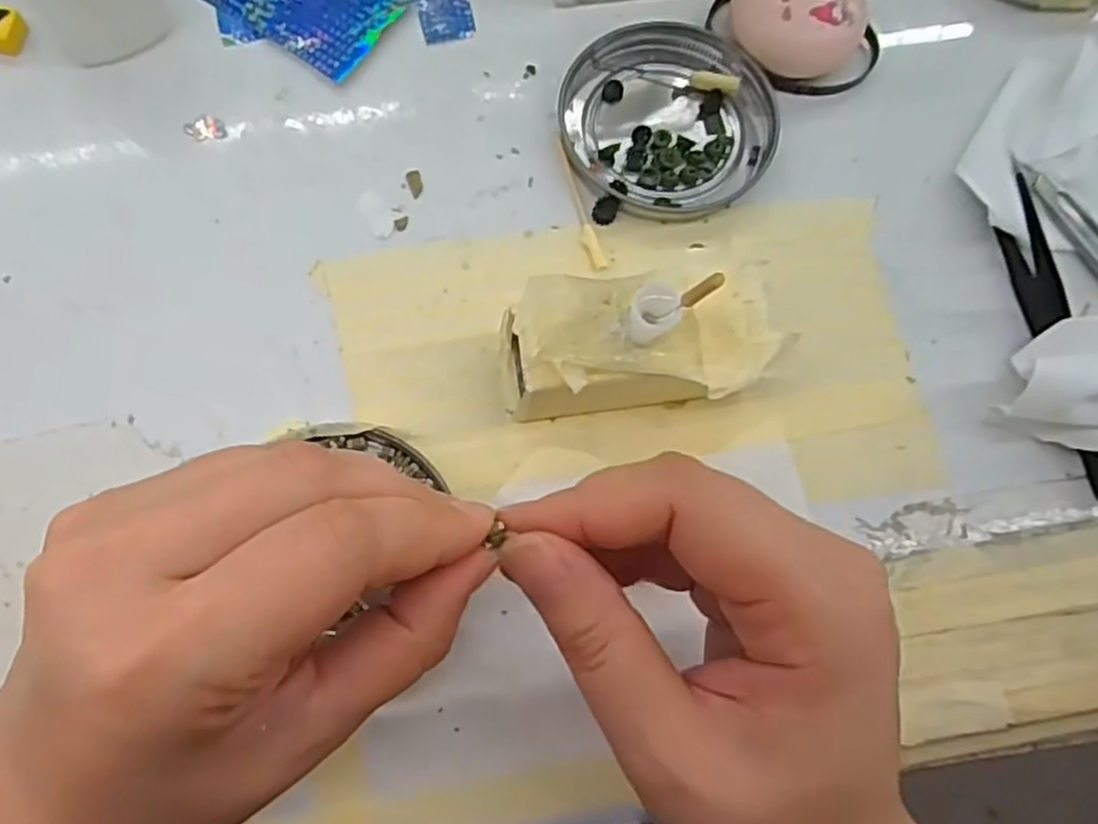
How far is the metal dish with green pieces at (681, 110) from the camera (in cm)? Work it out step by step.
Opposite edges: (556, 119), (779, 119)
Physical size ≈ 8.3 cm
Size in pixels = 779 - 556 = 223 px
Focal length ≈ 750 px
Depth = focal length × physical size / size in pixels = 750 × 8.3 / 223 = 27.9 cm
